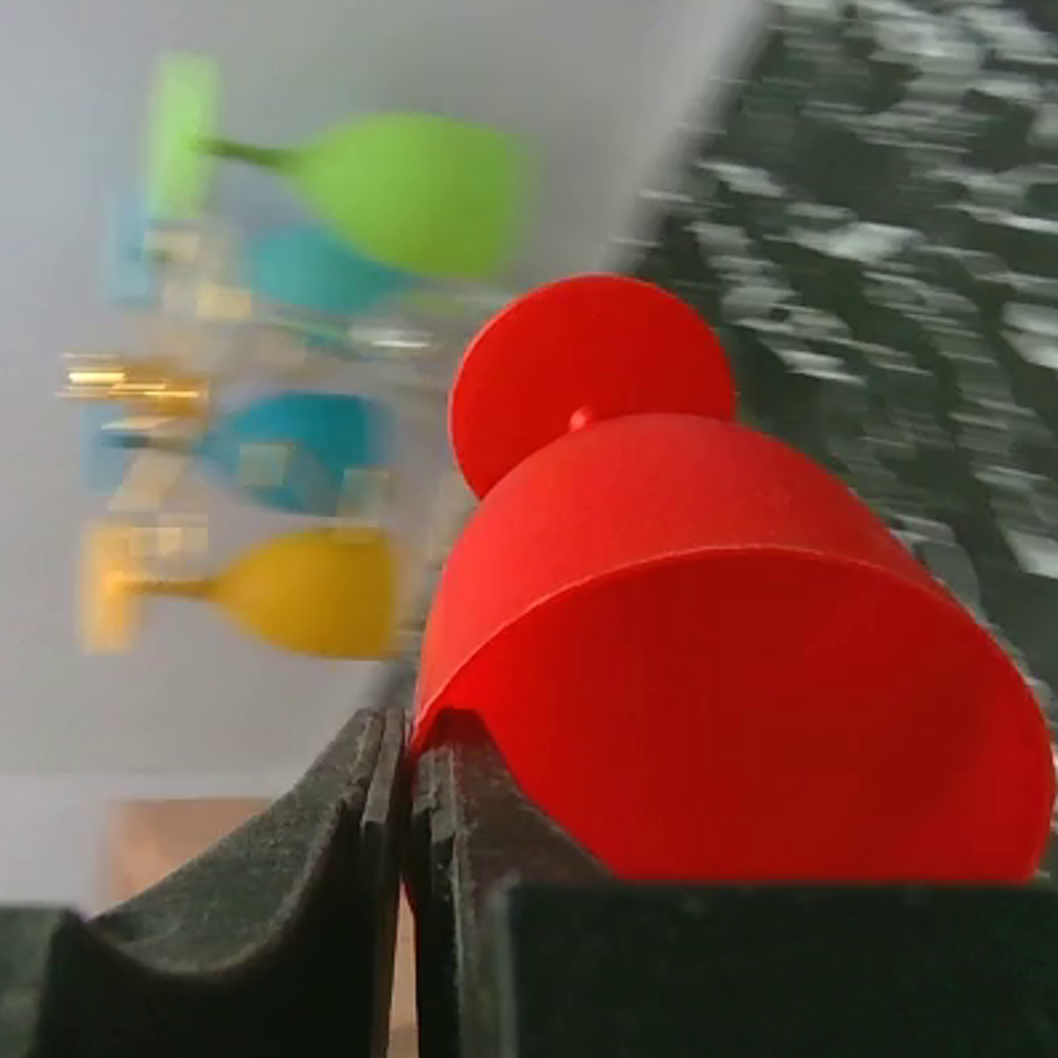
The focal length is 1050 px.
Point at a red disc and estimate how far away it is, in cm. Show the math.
Position in the image: (598, 347)
Opposite edges: (451, 409), (706, 331)
Size in pixels = √((706 - 451)² + (409 - 331)²) = 267 px
True size ≈ 6.7 cm
Distance = focal length · true size / size in pixels = 1050 · 6.7 / 267 = 26.3 cm
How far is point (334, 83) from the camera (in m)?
0.603
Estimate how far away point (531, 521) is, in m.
0.152
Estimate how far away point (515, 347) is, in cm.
26.5
